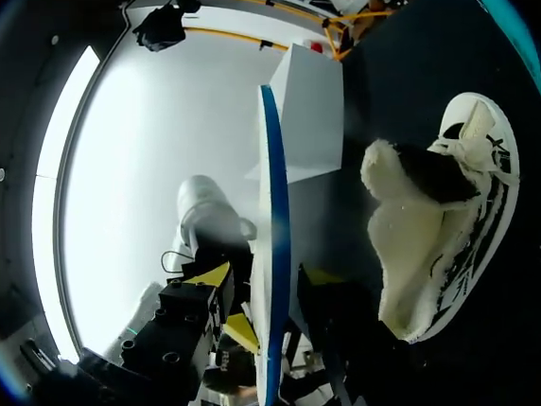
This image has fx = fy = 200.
Q: Is the point at (314, 81) located more distant from the camera compared to the point at (105, 164)?
A: no
Q: Is the point at (208, 306) located more distant from the camera compared to the point at (399, 87)?
A: no
Q: Distance, the point at (399, 87) to the point at (105, 164)?
A: approx. 1.97 meters
Q: Less than 0.6 meters between the lens and the point at (130, 250)?
A: no
Q: What's the range from the camera to the point at (163, 220)?
A: approx. 1.46 meters
